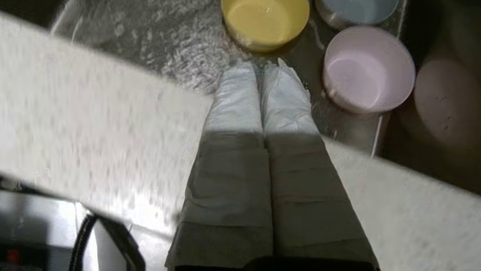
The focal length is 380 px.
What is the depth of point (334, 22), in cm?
50.1
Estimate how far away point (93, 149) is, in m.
0.229
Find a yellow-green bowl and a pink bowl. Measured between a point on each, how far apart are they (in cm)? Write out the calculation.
Yellow-green bowl: at (265, 7), depth ≈ 49.4 cm
Pink bowl: at (369, 69), depth ≈ 46.1 cm
Difference in the image plane ≈ 14.8 cm
Depth difference = 49.4 − 46.1 = 3.3 cm
Straight-line distance = √(difference in the image plane² + depth difference²) = √(14.8² + 3.3²) = 15.2 cm
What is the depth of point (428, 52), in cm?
43.4
